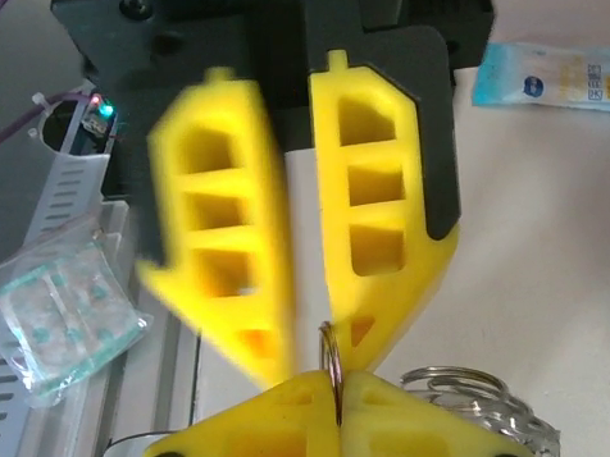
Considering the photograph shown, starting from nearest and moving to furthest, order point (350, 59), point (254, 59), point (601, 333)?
point (350, 59), point (254, 59), point (601, 333)

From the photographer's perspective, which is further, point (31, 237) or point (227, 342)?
point (31, 237)

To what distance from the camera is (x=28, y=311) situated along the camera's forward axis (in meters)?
0.313

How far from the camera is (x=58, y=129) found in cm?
43.1

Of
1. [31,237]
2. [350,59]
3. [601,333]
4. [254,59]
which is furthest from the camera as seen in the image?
[31,237]

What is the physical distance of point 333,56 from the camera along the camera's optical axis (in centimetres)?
9.7

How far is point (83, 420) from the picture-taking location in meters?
0.281

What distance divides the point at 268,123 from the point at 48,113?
0.390 metres

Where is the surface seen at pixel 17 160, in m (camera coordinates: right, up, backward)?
(-0.230, 0.055, -0.412)

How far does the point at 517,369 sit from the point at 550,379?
1.8cm

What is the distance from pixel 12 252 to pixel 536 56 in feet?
1.447

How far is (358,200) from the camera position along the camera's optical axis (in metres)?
0.100

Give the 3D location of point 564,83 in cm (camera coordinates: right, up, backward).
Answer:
(21.1, 11.8, -39.5)

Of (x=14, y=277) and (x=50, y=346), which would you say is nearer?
(x=50, y=346)

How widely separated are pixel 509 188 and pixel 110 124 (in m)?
0.316

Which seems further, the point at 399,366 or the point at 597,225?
the point at 597,225

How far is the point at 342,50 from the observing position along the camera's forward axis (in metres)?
0.097

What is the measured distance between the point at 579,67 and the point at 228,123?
0.406m

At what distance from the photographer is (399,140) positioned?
94mm

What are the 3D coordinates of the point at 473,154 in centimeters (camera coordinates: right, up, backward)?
(12.8, 5.7, -37.6)

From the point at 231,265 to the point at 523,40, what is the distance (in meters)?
0.455

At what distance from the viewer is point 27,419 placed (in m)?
0.284

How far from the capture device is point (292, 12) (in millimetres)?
109
